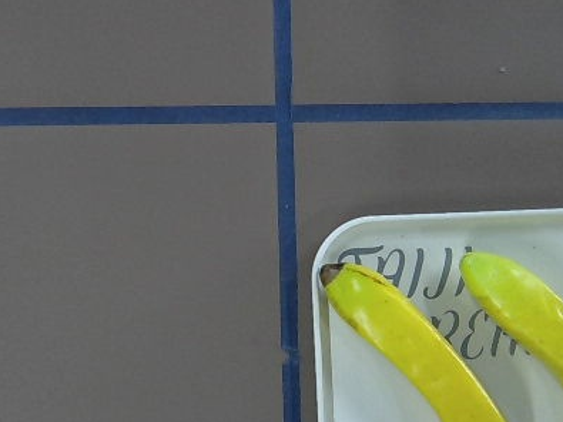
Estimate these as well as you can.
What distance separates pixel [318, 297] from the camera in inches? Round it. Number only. 15
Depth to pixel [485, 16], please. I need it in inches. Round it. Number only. 16
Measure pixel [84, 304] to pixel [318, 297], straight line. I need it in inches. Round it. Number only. 5
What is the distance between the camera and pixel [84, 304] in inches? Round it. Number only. 14
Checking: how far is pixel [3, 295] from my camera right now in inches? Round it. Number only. 14
